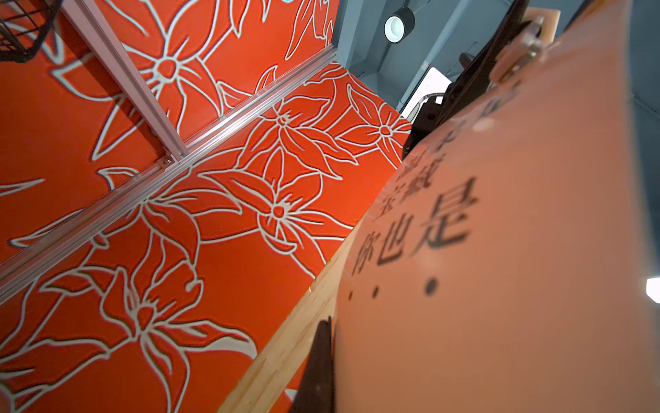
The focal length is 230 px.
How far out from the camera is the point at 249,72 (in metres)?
0.55

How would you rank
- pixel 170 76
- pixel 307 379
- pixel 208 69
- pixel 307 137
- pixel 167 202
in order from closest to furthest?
pixel 307 379, pixel 170 76, pixel 208 69, pixel 167 202, pixel 307 137

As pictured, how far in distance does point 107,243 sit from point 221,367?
1.036 feet

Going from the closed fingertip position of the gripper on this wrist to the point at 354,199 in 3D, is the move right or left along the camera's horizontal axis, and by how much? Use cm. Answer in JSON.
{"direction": "right", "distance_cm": 5.4}

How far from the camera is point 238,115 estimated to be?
0.59 metres

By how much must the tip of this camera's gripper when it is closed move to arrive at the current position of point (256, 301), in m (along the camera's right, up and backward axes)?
(-0.158, -0.143, -0.377)

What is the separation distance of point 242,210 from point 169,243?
0.502ft

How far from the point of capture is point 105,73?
0.33m

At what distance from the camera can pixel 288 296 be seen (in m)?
0.49

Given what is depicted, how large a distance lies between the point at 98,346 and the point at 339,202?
1.685 feet

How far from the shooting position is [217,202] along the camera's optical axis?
0.52 meters

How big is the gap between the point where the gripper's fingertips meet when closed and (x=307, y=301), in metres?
0.09

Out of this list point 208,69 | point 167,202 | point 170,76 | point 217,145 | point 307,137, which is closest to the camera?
point 170,76

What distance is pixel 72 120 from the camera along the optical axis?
33.4 cm

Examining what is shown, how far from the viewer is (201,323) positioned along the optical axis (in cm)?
43.9

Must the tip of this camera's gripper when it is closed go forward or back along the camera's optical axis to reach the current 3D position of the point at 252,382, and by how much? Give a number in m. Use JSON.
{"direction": "forward", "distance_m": 0.056}

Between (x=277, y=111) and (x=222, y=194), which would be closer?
(x=222, y=194)

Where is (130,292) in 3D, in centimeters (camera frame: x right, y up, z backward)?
(-38.1, -16.1, -43.1)

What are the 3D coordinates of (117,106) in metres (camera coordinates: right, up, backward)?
(-0.346, 0.139, -0.368)

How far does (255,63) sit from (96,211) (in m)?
0.43

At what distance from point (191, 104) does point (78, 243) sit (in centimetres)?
32.4

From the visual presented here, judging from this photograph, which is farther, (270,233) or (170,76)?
(270,233)

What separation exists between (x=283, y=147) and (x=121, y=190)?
1.136 ft

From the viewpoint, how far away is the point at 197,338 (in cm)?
42.9

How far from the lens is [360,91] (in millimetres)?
742

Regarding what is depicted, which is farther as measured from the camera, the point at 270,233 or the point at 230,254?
the point at 270,233

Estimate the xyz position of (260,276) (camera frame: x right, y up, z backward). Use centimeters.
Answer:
(-15.6, -15.2, -48.9)
